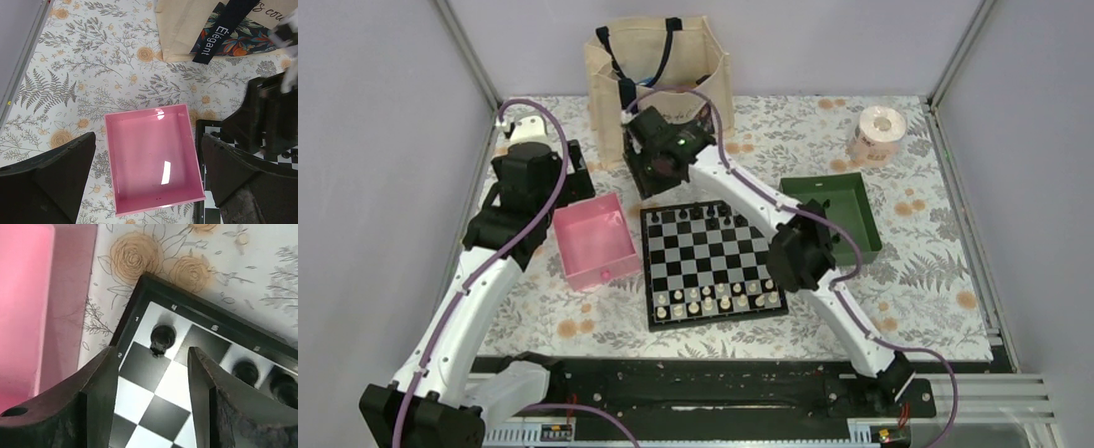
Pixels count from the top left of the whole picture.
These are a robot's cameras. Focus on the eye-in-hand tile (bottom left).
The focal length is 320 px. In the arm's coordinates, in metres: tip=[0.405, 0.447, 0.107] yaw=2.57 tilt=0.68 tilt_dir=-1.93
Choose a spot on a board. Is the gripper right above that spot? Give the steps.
Board: at (151, 409)
Spot straight below the gripper: (169, 320)
Offset right in the image ≈ -0.015 m
Offset up in the image ≈ -0.071 m
Image right, in the arm's axes = (cos(yaw), sin(yaw)) = (cos(2.57), sin(2.57)) = (-0.841, 0.541)
Image up, in the arm's axes = (-sin(yaw), cos(yaw)) = (-0.541, -0.841)
Move = offset right * image right + offset up * image up = -0.015 * (-0.841, 0.541) + (-0.071) * (-0.541, -0.841) = (0.051, 0.052) m
Target = tip + move = (0.405, 0.447) + (0.051, 0.052) = (0.456, 0.499) m
Length of the move = sqrt(0.051^2 + 0.052^2) = 0.073 m
Lined up (within 0.02 m)? 0.073 >= 0.02, so no
